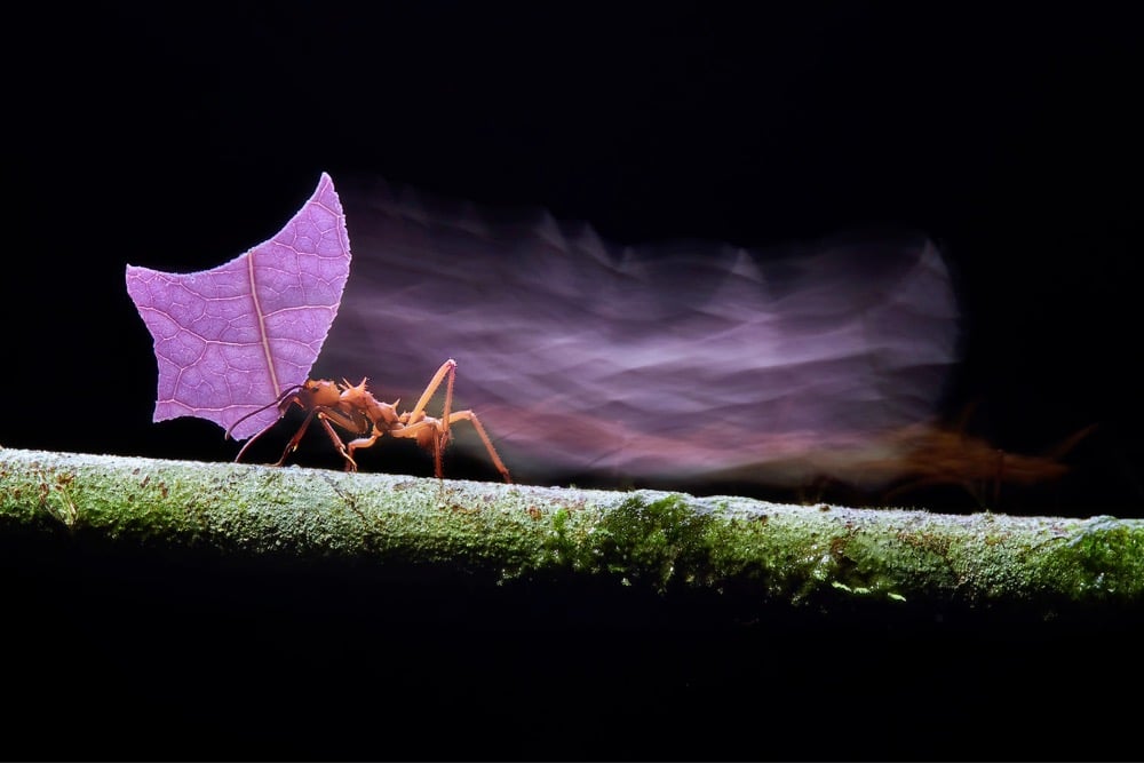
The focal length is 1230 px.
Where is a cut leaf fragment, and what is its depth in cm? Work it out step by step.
Position in the image: (246, 319)
Opposite edges: (155, 420), (344, 216)
Apparent size = sqrt((344 - 155)**2 + (420 - 216)**2) = 278 px
Actual size ~ 1.5 cm
Depth = focal length * actual size / apparent size = 1230 * 1.5 / 278 = 6.6 cm
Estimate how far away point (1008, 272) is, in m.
0.07
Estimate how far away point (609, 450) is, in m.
0.06
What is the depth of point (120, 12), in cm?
7.5
